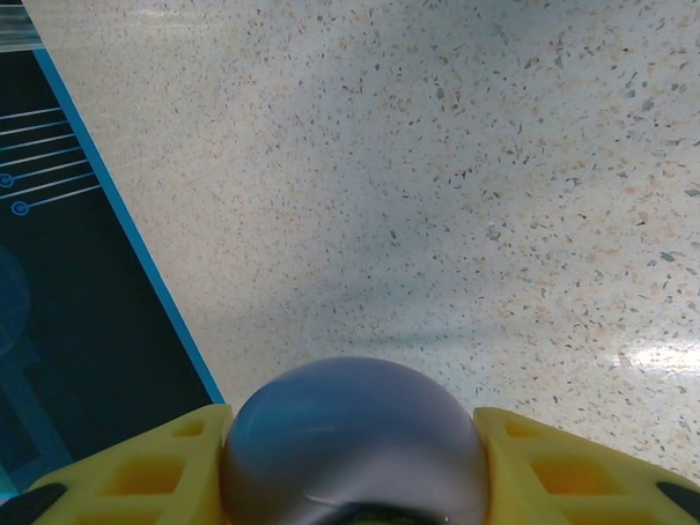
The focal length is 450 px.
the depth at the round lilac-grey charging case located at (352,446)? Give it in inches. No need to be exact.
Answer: Around 3 inches.
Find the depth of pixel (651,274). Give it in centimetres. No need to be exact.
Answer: Around 18 centimetres.
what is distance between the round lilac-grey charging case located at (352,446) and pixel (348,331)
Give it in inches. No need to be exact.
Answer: Around 10 inches.
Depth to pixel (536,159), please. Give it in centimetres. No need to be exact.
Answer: Around 19 centimetres.
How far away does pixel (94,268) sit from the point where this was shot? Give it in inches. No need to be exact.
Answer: Around 23 inches.
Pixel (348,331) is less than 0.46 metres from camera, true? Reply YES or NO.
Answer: YES.
